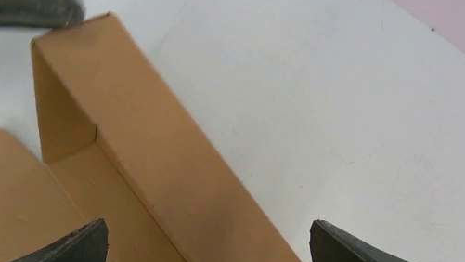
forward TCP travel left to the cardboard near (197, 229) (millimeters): 36
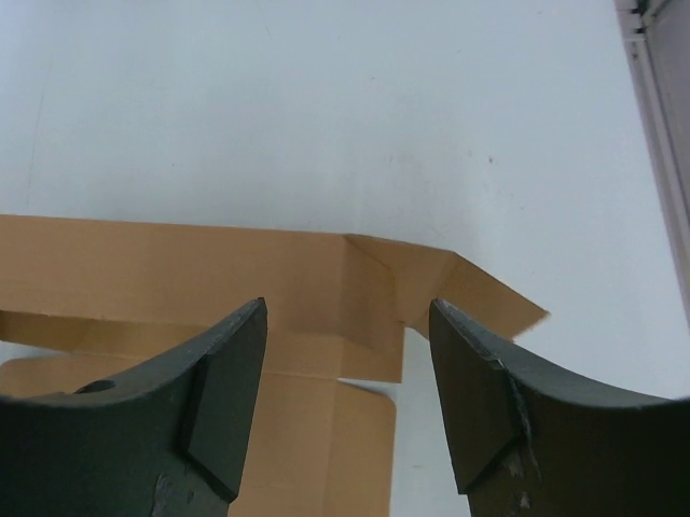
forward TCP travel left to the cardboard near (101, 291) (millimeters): 58
